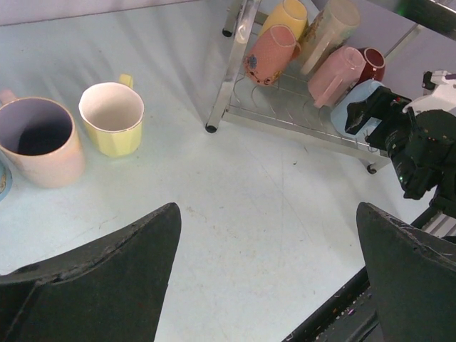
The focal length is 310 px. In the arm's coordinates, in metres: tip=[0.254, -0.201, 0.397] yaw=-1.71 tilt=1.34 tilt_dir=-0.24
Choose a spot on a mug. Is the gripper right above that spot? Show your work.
Mug: pixel (112, 106)
Going straight down, the gripper lands at: (179, 282)
Offset right in the picture ≈ -0.136 m
Offset up in the picture ≈ 0.241 m
Picture right, in the arm's axes = (cos(yaw), sin(yaw)) = (cos(-1.71), sin(-1.71)) = (-0.139, -0.990)
Picture up, in the arm's axes = (-sin(yaw), cos(yaw)) = (0.990, -0.139)
Move = offset right × picture right + offset up × picture up = -0.136 × (-0.139, -0.990) + 0.241 × (0.990, -0.139) = (0.257, 0.101) m
Goal = tip + move = (0.254, -0.201) + (0.257, 0.101) = (0.511, -0.100) m
Distance to move = √(0.257² + 0.101²) = 0.276 m
Lined up (within 0.02 m)? 0.276 ≥ 0.02, so no
